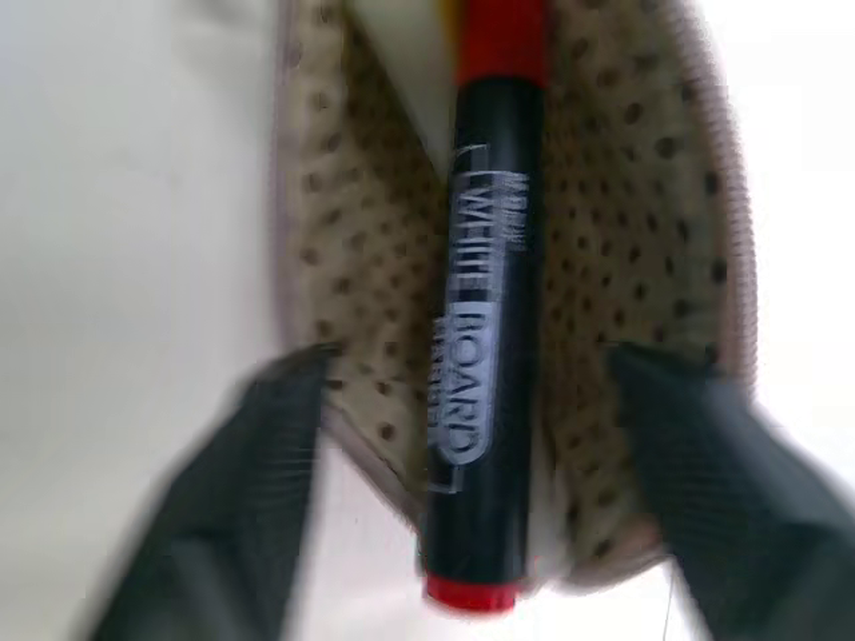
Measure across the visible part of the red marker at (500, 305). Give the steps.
Physical span ≈ 2.1 cm
Endpoints: (445, 303), (539, 308)
Span in the image = sqrt((539 - 445)^2 + (308 - 303)^2) = 94 px
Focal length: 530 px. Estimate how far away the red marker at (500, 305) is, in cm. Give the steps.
Depth = focal length * physical span / span in the image = 530 * 2.1 / 94 = 11.8 cm
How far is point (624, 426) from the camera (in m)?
0.098
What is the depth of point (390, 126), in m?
0.143
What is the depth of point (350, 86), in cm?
13.8
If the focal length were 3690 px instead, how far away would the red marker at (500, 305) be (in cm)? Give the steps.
Depth = focal length * physical span / span in the image = 3690 * 2.1 / 94 = 82.4 cm
